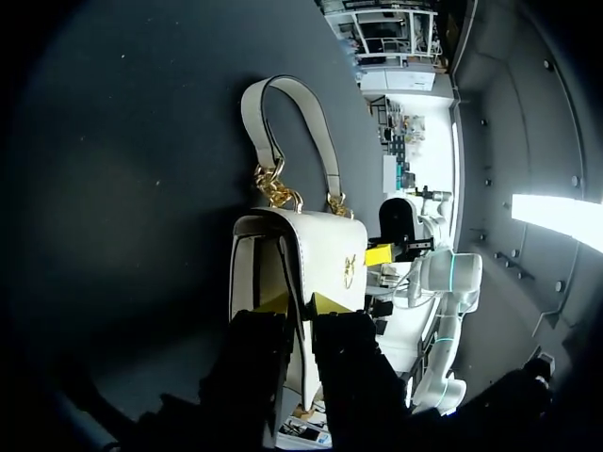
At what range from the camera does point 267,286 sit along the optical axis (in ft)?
0.365

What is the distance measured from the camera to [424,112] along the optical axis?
14.387ft

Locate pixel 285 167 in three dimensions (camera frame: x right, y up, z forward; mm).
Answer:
(-13, 47, 161)

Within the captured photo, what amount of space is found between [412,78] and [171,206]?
16.551ft

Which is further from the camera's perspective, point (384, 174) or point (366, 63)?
point (366, 63)

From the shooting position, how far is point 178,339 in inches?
3.03

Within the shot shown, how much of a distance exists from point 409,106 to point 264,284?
248.98 inches

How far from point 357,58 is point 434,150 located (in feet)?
11.872

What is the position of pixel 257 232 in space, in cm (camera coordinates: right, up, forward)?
(-2.3, -0.4, 10.5)

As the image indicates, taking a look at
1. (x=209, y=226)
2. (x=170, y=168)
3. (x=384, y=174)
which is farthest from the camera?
(x=384, y=174)

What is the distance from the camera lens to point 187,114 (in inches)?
2.93

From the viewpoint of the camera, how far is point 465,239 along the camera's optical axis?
4226 millimetres

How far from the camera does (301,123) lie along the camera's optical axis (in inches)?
6.99

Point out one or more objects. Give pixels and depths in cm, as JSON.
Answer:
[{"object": "white bag", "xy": [260, 267], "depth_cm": 11.1}]

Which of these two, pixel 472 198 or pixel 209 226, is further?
pixel 472 198

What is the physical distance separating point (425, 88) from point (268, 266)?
5514mm

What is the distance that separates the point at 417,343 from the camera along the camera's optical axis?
175.55 inches

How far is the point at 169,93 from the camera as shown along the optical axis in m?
0.062
